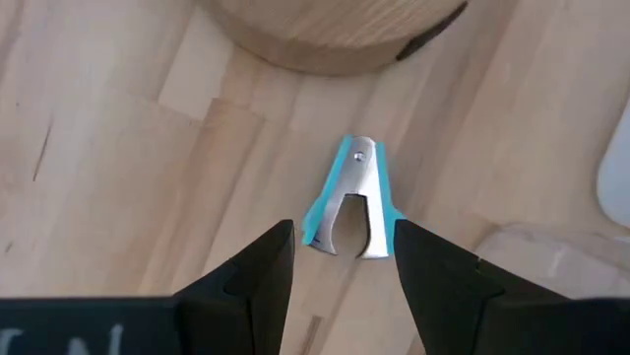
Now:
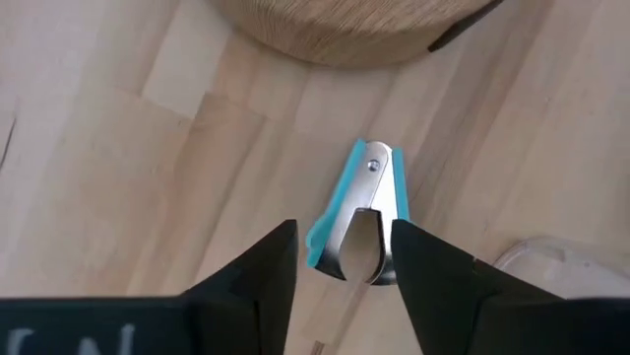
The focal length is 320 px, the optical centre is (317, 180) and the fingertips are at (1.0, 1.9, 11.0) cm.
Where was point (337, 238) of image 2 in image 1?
[329, 219]
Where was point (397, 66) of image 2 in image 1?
[377, 70]
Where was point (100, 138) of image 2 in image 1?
[122, 140]
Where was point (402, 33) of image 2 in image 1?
[367, 48]
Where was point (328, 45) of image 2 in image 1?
[308, 59]
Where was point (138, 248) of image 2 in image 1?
[154, 239]
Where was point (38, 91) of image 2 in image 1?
[69, 100]
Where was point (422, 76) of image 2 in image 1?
[401, 78]
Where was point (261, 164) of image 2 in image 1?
[262, 159]
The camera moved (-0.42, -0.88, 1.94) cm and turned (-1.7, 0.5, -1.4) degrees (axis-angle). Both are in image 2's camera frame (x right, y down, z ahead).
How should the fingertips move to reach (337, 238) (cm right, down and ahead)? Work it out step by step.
In image 1: (329, 219)
Lens distortion: small
Corrected for the turn = (329, 219) rotated by (1.7, -0.5, 1.4) degrees = (325, 210)
Shift in y = 210 - 238 = -28 px
Pixels from centre = 210 - 180 = 30 px
Depth = (focal length × move down - pixels from centre × move ahead) / shift = (320 × (-0.88) - 30 × 1.94) / (-28) = (-281.6 - 58.2) / (-28) = -339.8 / (-28) = 12.1 cm
Right of the camera = (x - centre x) × depth / focal length = (337 - 317) × 12.1 / 320 = 0.8 cm
Down from the camera = (y - centre y) × depth / focal length = (238 - 180) × 12.1 / 320 = 2.2 cm
From the fingertips = (right, down, depth) - fingertips = (0.8, 2.2, 12.1) - (1.0, 1.9, 11.0) = (-0.2, 0.3, 1.1) cm
Is that point where the fingertips would close? maybe
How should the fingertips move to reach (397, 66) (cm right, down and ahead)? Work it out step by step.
In image 1: (377, 70)
Lens distortion: small
Corrected for the turn = (377, 70) rotated by (1.7, -0.5, 1.4) degrees = (378, 61)
Shift in x = 378 - 397 = -19 px
Pixels from centre = 378 - 317 = 61 px
Depth = (focal length × move right - pixels from centre × move ahead) / shift = (320 × (-0.42) - 61 × 1.94) / (-19) = (-134.4 - 118.34) / (-19) = -252.74 / (-19) = 13.3 cm
Right of the camera = (x - centre x) × depth / focal length = (397 - 317) × 13.3 / 320 = 3.3 cm
Down from the camera = (y - centre y) × depth / focal length = (66 - 180) × 13.3 / 320 = -4.7 cm
From the fingertips = (right, down, depth) - fingertips = (3.3, -4.7, 13.3) - (1.0, 1.9, 11.0) = (2.3, -6.6, 2.3) cm
Is that point where the fingertips would close? no
